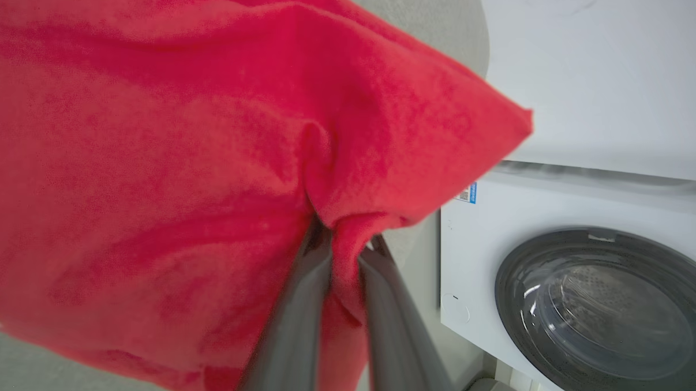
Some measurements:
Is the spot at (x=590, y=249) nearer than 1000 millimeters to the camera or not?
yes

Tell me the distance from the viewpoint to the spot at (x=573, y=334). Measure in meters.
0.663 meters

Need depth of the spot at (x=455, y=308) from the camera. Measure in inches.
32.9 inches

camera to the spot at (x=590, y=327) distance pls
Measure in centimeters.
64.8 centimeters

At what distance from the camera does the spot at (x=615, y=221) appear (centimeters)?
50.6 centimeters

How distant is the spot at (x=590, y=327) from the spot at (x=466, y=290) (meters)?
0.282 meters

